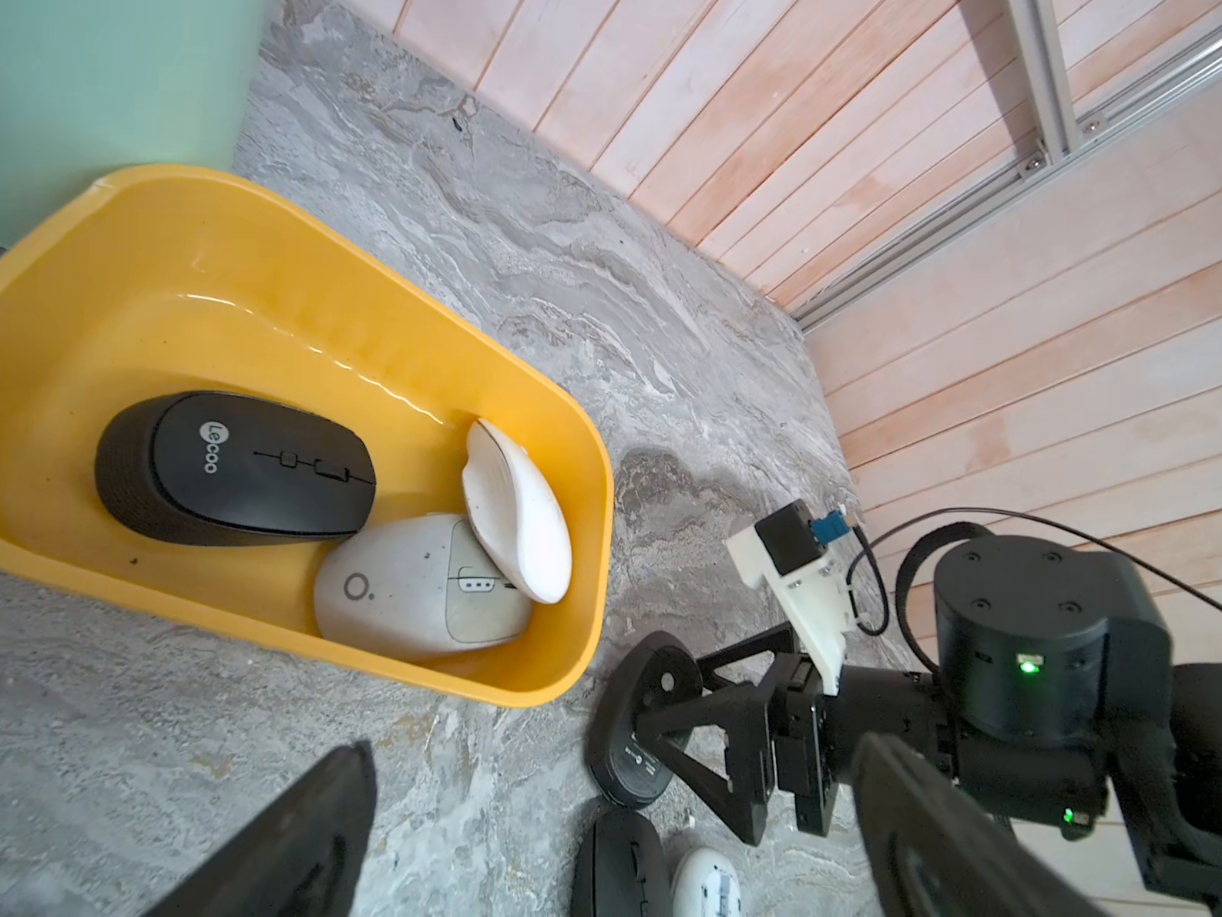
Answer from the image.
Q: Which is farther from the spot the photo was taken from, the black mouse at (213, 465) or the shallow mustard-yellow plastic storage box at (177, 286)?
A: shallow mustard-yellow plastic storage box
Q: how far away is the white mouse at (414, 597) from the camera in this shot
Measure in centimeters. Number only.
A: 22.9
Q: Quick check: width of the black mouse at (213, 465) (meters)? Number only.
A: 0.058
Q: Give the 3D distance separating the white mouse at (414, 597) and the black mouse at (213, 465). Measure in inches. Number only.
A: 3.6
